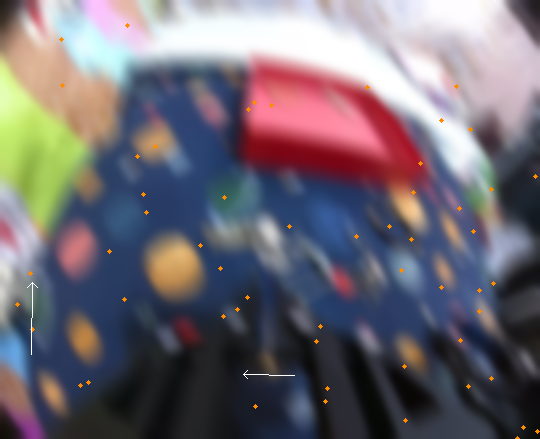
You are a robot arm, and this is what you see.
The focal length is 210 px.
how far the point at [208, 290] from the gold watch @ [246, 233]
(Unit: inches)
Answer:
Just about 2.2 in.
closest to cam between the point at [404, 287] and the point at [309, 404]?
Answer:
The point at [309, 404] is closest.
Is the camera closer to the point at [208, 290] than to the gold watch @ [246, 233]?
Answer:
Yes
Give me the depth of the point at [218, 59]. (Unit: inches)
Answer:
Roughly 12.6 in from the viewpoint.
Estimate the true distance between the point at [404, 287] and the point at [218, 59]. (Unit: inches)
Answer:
About 18.6 in apart.
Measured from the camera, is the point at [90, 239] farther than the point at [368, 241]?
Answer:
No
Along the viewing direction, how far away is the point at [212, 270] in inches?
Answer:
Around 6.4 in.
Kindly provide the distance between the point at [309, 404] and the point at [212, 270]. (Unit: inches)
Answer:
Roughly 5.3 in.
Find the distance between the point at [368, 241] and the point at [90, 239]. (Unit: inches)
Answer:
Somewhere around 10.8 in.
